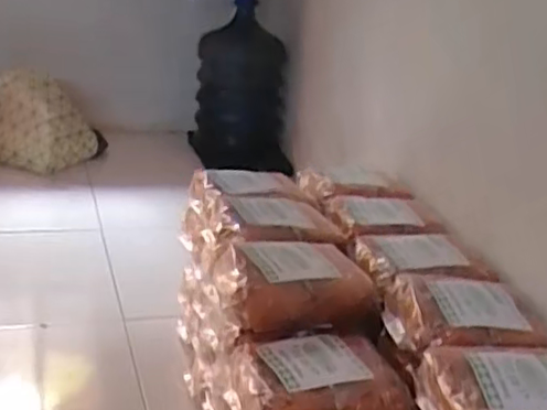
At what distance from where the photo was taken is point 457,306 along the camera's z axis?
2.554 feet

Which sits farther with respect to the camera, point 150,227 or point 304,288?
point 150,227

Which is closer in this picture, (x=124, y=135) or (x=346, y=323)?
(x=346, y=323)

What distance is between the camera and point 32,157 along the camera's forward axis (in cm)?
193.0

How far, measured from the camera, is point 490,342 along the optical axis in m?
0.77

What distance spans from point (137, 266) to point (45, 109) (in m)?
0.50

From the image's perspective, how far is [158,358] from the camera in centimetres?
126.8

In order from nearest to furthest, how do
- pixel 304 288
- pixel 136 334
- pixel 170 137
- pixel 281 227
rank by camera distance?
1. pixel 304 288
2. pixel 281 227
3. pixel 136 334
4. pixel 170 137

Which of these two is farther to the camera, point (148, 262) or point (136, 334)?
point (148, 262)

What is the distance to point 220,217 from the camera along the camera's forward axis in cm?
97.6

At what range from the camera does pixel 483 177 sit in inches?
44.74

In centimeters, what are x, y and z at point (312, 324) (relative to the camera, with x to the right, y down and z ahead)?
(4.6, 14.1, 83.0)

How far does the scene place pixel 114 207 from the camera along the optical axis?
175.5 centimetres

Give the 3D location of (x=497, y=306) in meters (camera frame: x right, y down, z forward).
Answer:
(0.249, 0.113, 0.774)

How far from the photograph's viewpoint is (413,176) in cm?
122.1

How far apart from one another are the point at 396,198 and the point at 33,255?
859 millimetres

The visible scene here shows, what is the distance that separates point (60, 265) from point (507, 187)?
0.98m

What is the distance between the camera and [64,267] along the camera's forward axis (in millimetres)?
1589

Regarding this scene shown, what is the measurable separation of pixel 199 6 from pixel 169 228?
79.3cm

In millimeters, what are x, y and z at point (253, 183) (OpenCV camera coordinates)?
(-33, -35, 1164)

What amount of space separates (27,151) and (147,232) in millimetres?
468

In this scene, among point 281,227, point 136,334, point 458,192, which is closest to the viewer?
point 281,227

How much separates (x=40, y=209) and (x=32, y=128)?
0.37 metres
